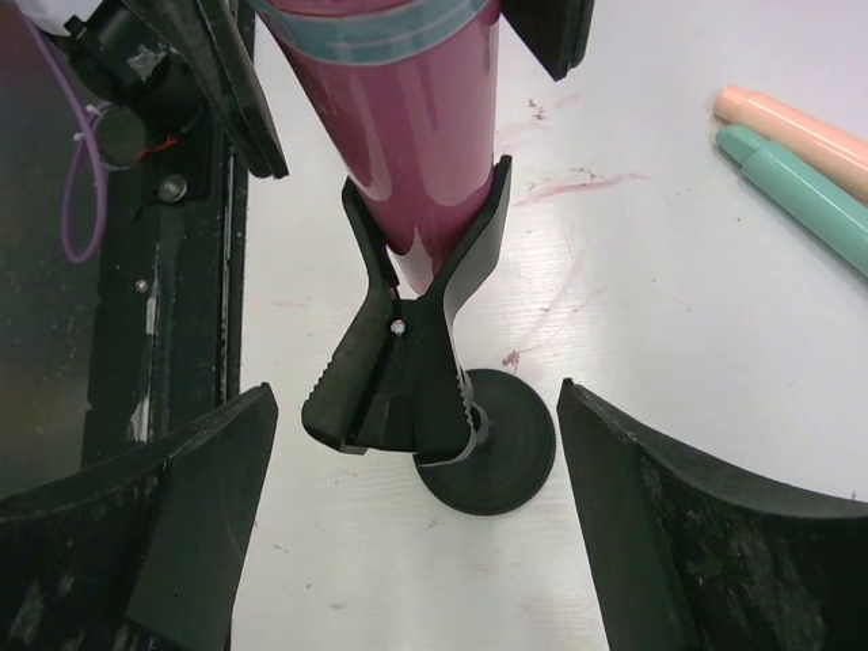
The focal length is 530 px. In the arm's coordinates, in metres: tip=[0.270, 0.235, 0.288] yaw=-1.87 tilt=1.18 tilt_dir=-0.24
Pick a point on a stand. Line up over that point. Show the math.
Stand: pixel (408, 360)
Spot straight below the gripper: (415, 398)
Error right in the image ≈ 0.001 m
Error up in the image ≈ 0.007 m
Image right, in the arm's axes = (cos(yaw), sin(yaw)) = (cos(-1.87), sin(-1.87)) = (-0.295, -0.956)
Image up, in the arm's axes = (-sin(yaw), cos(yaw)) = (0.956, -0.295)
Move = error right × image right + error up × image up = 0.001 × (-0.295, -0.956) + 0.007 × (0.956, -0.295) = (0.006, -0.003) m
New position = tip + move = (0.270, 0.235) + (0.006, -0.003) = (0.276, 0.232) m
Length of the move = √(0.006² + (-0.003)²) = 0.007 m
Lined up already (within 0.02 m)? 0.007 < 0.02, so yes
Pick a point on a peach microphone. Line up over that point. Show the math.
Peach microphone: pixel (800, 126)
Spot straight below the gripper: (415, 398)
Error right in the image ≈ 0.260 m
Error up in the image ≈ 0.242 m
Image right, in the arm's axes = (cos(yaw), sin(yaw)) = (cos(-1.87), sin(-1.87)) = (-0.295, -0.956)
Image up, in the arm's axes = (-sin(yaw), cos(yaw)) = (0.956, -0.295)
Move = error right × image right + error up × image up = 0.260 × (-0.295, -0.956) + 0.242 × (0.956, -0.295) = (0.155, -0.320) m
New position = tip + move = (0.270, 0.235) + (0.155, -0.320) = (0.425, -0.085) m
Length of the move = √(0.155² + (-0.320)²) = 0.356 m
Lined up already (within 0.02 m)? 0.356 ≥ 0.02, so no
